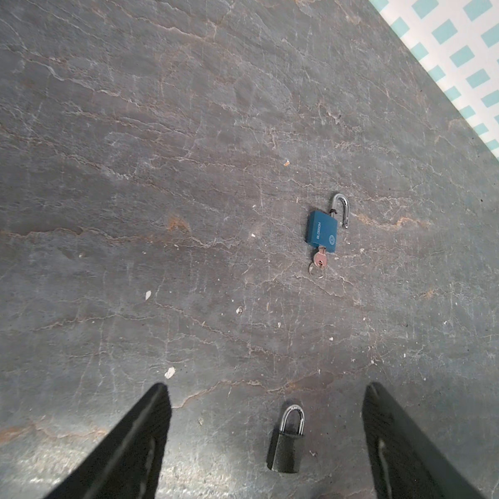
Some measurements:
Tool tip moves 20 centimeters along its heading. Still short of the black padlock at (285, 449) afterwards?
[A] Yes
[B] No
[B] No

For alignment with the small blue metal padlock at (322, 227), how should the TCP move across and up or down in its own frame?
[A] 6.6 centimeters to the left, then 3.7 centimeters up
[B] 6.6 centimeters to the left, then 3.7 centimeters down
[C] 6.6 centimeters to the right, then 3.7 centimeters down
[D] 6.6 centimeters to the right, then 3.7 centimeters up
[C] 6.6 centimeters to the right, then 3.7 centimeters down

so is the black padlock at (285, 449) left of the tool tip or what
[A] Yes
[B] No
[B] No

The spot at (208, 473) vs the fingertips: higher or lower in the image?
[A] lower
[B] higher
[A] lower

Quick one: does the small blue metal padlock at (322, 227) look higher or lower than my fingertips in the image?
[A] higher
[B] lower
[A] higher

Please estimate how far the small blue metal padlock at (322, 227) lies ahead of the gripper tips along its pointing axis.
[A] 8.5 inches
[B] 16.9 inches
[A] 8.5 inches

